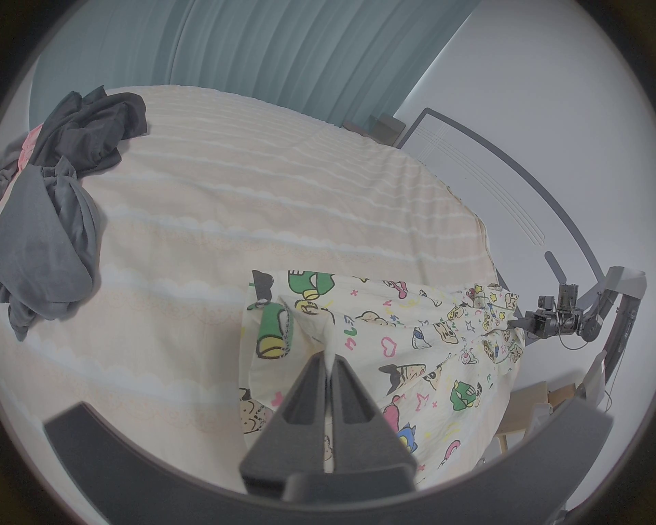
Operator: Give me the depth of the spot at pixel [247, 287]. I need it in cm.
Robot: Depth: 14.8 centimetres.
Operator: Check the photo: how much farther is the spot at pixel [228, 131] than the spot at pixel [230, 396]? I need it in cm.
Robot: Approximately 22.9 centimetres.
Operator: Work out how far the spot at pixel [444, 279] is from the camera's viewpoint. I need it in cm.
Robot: Maybe 33.3 centimetres.
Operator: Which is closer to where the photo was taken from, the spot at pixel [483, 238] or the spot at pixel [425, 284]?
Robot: The nearer one is the spot at pixel [425, 284].
